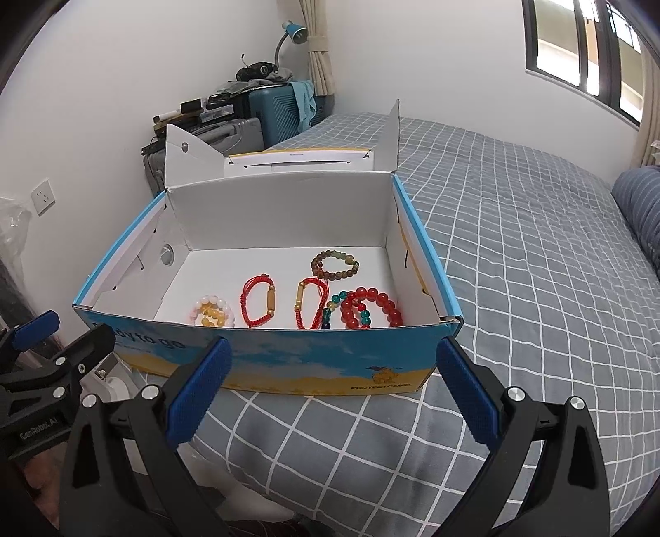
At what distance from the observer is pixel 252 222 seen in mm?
351

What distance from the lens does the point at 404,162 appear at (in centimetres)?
71.9

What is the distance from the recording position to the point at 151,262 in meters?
0.280

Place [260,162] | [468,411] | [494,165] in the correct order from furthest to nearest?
[494,165]
[260,162]
[468,411]

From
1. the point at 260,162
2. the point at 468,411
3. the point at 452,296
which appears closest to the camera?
the point at 468,411

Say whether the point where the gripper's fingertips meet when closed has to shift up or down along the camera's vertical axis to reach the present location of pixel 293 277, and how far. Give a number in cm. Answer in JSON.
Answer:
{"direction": "up", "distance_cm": 2.5}

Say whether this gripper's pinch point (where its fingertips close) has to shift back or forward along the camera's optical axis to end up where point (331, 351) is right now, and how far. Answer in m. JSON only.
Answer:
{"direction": "forward", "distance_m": 0.026}

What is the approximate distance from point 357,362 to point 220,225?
295mm

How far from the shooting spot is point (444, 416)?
18.8 centimetres

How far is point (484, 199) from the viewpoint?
0.536 m

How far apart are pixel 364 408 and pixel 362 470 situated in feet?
0.191

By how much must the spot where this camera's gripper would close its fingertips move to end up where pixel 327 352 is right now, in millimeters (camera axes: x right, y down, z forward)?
(-7, 17, 27)

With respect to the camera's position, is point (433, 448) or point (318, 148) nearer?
point (433, 448)

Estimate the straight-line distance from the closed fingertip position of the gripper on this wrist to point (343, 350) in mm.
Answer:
30

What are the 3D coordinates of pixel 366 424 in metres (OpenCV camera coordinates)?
(0.026, 0.134, 0.189)

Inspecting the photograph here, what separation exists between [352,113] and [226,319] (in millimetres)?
1233

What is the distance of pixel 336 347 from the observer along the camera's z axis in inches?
5.96

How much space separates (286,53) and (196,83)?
1.875 ft

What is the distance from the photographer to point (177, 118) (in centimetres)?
68.2

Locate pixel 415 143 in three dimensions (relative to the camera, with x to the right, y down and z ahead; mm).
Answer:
(303, -481, 859)

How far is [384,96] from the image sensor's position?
3.410 ft

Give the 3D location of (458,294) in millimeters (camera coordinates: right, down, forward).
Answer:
(155, 32, 297)

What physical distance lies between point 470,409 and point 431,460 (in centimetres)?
14.4

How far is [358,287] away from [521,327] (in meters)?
0.216

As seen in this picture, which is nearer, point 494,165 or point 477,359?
point 477,359

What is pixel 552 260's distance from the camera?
13.68 inches

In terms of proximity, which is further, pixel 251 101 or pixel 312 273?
pixel 251 101
